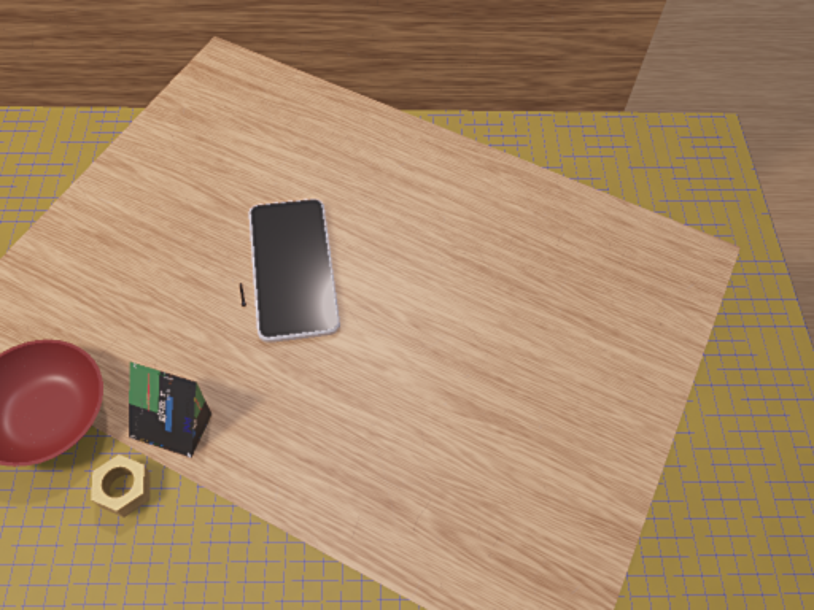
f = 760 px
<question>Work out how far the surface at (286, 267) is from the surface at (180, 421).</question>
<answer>17.6cm</answer>
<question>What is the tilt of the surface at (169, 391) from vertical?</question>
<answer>32 deg</answer>
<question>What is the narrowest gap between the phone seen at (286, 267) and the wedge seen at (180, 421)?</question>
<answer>7.7cm</answer>
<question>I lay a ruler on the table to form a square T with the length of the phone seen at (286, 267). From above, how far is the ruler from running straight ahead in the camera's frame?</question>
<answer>81 deg</answer>
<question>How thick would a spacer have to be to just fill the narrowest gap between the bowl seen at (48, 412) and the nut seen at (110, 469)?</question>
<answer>2.5cm</answer>
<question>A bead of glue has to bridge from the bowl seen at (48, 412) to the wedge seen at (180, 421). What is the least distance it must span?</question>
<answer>2.2cm</answer>
